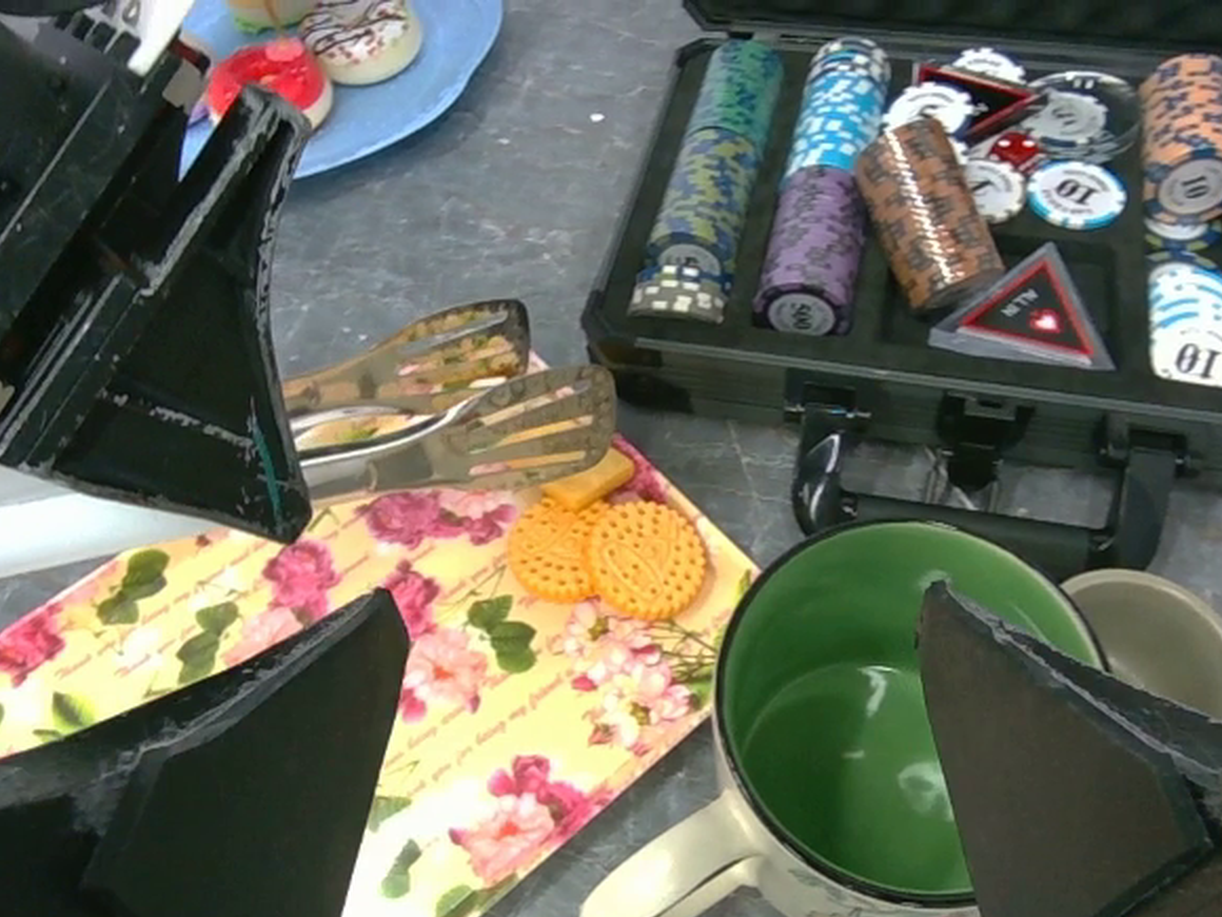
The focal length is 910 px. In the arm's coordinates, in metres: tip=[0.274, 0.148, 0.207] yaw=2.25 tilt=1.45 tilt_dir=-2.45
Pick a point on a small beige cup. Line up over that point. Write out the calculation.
Small beige cup: at (1189, 658)
Spot straight below the gripper: (698, 857)
Offset right in the picture ≈ 0.165 m
Offset up in the picture ≈ 0.053 m
Picture right, in the arm's axes = (cos(yaw), sin(yaw)) = (cos(2.25), sin(2.25)) = (-0.628, 0.778)
Picture up, in the arm's axes = (-sin(yaw), cos(yaw)) = (-0.778, -0.628)
Move = offset right × picture right + offset up × picture up = 0.165 × (-0.628, 0.778) + 0.053 × (-0.778, -0.628) = (-0.145, 0.095) m
Goal = tip + move = (0.274, 0.148) + (-0.145, 0.095) = (0.129, 0.243) m
Distance to move = √((-0.145)² + 0.095²) = 0.173 m
Lined up before the move (within 0.02 m)? 0.173 ≥ 0.02, so no
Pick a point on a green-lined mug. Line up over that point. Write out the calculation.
Green-lined mug: at (793, 728)
Spot straight below the gripper: (698, 857)
Offset right in the picture ≈ 0.034 m
Offset up in the picture ≈ 0.042 m
Picture right, in the arm's axes = (cos(yaw), sin(yaw)) = (cos(2.25), sin(2.25)) = (-0.628, 0.778)
Picture up, in the arm's axes = (-sin(yaw), cos(yaw)) = (-0.778, -0.628)
Move = offset right × picture right + offset up × picture up = 0.034 × (-0.628, 0.778) + 0.042 × (-0.778, -0.628) = (-0.054, 0.000) m
Goal = tip + move = (0.274, 0.148) + (-0.054, 0.000) = (0.220, 0.148) m
Distance to move = √((-0.054)² + 0.000²) = 0.054 m
Lined up before the move (within 0.02 m)? 0.054 ≥ 0.02, so no
